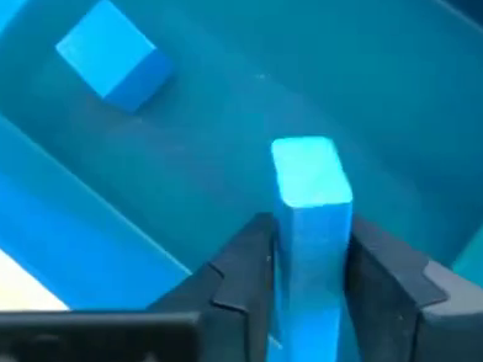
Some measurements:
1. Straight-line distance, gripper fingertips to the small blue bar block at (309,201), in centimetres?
3 cm.
